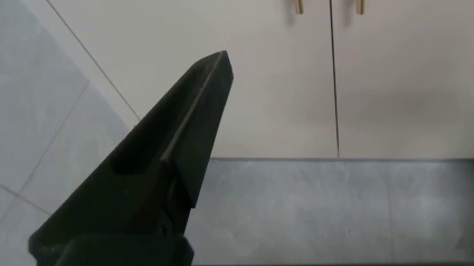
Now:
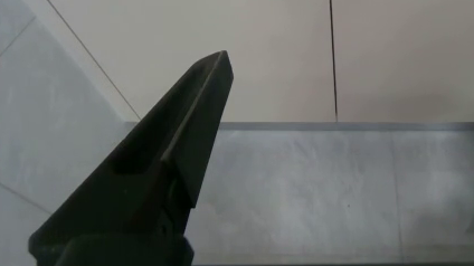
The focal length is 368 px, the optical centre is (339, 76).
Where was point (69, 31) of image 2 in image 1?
[115, 91]
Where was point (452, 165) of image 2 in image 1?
[440, 194]
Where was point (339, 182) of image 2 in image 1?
[340, 209]
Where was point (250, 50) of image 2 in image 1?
[267, 106]
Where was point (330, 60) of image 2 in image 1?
[334, 114]
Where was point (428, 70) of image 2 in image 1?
[417, 121]
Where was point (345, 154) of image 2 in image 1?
[346, 184]
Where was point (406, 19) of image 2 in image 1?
[397, 85]
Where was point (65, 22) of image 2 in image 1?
[112, 85]
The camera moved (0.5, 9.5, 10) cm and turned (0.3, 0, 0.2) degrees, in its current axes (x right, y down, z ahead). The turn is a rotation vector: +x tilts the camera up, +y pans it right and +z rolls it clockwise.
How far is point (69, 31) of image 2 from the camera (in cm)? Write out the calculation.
Same point in image 1: (115, 91)
Lens distortion: small
Without the rotation = (115, 91) rotated by (-0.3, 0, -0.2) degrees = (115, 94)
Disparity in y = 94 − 31 = 63 px
Pixels from centre = 94 − 76 = 18 px
Depth = (focal length × move down − pixels from centre × move ahead) ÷ disparity = (368 × 9.5 − 18 × 10) ÷ 63 = (3496 − 180) ÷ 63 = 3316 ÷ 63 = 52.6 cm
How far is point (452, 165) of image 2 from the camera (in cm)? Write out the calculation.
Same point in image 1: (440, 194)
Lens distortion: small
Without the rotation = (440, 194) rotated by (-0.3, 0, -0.2) degrees = (441, 196)
Disparity in y = 196 − 165 = 31 px
Pixels from centre = 196 − 76 = 120 px
Depth = (focal length × move down − pixels from centre × move ahead) ÷ disparity = (368 × 9.5 − 120 × 10) ÷ 31 = (3496 − 1200) ÷ 31 = 2296 ÷ 31 = 74.1 cm
